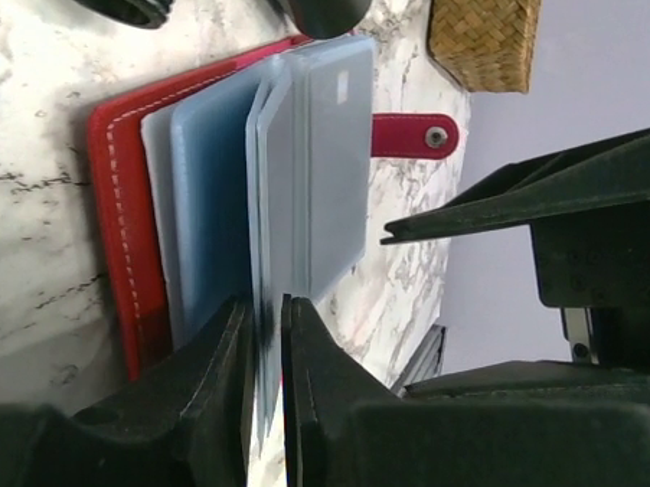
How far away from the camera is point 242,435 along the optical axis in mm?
126

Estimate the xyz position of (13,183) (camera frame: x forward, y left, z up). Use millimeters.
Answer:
(95, 54, 10)

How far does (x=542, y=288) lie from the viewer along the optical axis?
0.767 ft

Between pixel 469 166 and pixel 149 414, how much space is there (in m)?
0.731

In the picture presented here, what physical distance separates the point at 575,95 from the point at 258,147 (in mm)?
681

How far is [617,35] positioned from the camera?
2.244 feet

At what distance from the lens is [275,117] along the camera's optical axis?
146 mm

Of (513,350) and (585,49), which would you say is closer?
(585,49)

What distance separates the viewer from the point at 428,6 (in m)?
0.383

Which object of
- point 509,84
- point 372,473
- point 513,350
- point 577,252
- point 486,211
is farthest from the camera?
point 513,350

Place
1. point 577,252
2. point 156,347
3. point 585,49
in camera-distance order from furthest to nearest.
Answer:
point 585,49
point 577,252
point 156,347

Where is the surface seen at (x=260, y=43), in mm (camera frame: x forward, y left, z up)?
(169, 20, 60)

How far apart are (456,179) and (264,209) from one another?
23.26 inches

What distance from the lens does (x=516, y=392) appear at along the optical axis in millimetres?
183

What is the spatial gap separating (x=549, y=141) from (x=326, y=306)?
54.8 cm

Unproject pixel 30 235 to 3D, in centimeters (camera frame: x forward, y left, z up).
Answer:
(10.0, 5.4, 0.1)

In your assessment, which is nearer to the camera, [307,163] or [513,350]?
[307,163]

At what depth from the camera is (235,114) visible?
5.44 inches

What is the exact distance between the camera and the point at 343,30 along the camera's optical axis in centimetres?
17.3

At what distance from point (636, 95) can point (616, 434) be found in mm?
763

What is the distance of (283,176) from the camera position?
16.5 centimetres

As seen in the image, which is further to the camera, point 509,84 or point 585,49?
point 585,49

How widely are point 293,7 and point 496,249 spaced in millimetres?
642
